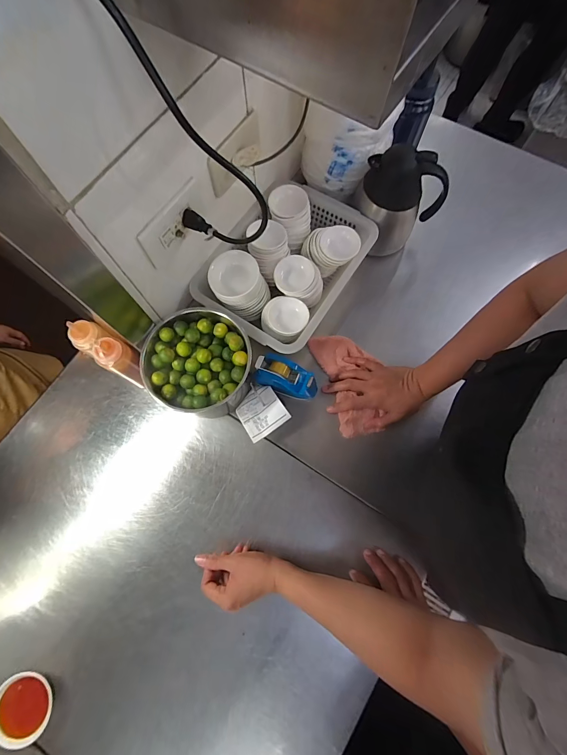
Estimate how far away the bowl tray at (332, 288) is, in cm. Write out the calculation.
Edge pixels: (338, 200), (247, 335)
Actual size ≈ 31.1 cm
Size in the image = sqrt((338 - 247)^2 + (335 - 200)^2) = 163 px
Focal length ≈ 340 px
Depth = focal length * actual size / size in the image = 340 * 31.1 / 163 = 64.9 cm
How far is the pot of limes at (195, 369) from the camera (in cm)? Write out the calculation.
Edge pixels: (139, 363), (251, 362)
Actual size ≈ 19.9 cm
Size in the image = sqrt((251 - 139)^2 + (363 - 362)^2) = 112 px
Depth = focal length * actual size / size in the image = 340 * 19.9 / 112 = 60.4 cm
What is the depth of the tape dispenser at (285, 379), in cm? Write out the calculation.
Edge pixels: (255, 363), (317, 390)
Actual size ≈ 12.4 cm
Size in the image = sqrt((317 - 255)^2 + (390 - 363)^2) = 68 px
Depth = focal length * actual size / size in the image = 340 * 12.4 / 68 = 62.0 cm
